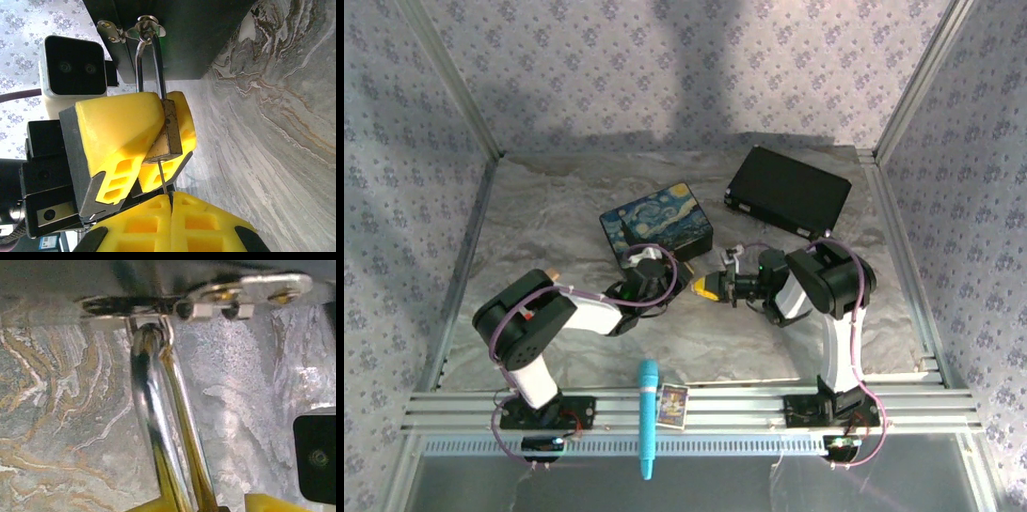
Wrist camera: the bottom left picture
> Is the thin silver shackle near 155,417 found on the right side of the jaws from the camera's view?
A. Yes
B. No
B. No
